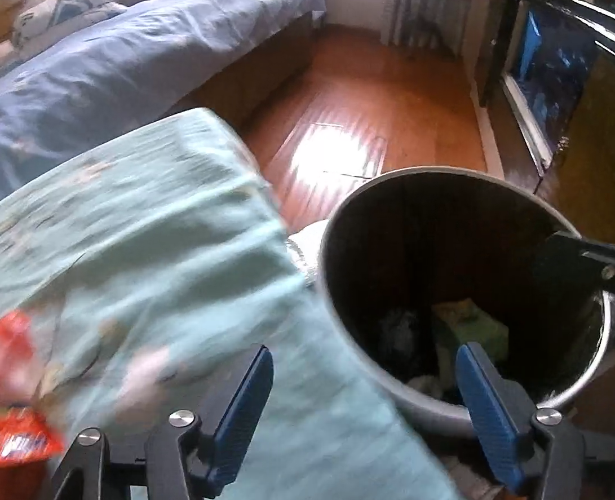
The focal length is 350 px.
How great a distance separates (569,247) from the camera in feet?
0.387

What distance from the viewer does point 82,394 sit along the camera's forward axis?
0.451 ft

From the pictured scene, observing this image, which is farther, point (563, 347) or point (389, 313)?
point (389, 313)

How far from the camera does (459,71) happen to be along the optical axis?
5.488ft

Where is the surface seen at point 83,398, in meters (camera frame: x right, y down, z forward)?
(-0.116, 0.071, 0.136)

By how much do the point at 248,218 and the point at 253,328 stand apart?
2.91 inches

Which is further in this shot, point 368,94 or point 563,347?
point 368,94

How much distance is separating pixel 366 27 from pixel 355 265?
2457 millimetres

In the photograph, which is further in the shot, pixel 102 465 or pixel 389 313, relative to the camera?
pixel 389 313

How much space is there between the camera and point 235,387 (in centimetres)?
9.1

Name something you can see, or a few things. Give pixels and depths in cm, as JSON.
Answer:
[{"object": "teal bedspread", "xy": [133, 280], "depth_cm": 18.3}, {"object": "dark TV cabinet", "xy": [612, 111], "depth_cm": 28.9}, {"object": "green milk carton", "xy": [468, 321], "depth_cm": 29.3}, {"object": "blue-covered bed", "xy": [105, 60], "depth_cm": 51.0}]

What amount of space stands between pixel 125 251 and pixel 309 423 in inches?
5.82

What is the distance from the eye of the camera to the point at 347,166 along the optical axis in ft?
3.468

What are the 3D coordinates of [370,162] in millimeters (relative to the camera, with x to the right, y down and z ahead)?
(195, -279, 1069)

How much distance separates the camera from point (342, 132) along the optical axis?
3.931 feet

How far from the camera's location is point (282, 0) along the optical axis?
1.079 m

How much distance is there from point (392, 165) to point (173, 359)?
101.4 cm

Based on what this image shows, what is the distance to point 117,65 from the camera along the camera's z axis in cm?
52.8
